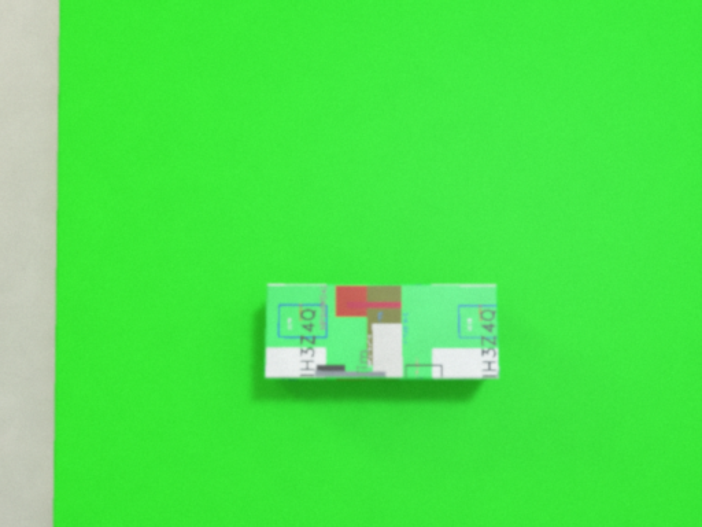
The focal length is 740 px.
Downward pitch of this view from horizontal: 80 degrees
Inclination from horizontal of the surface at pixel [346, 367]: 0 degrees
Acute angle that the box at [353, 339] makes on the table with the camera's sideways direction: 0 degrees
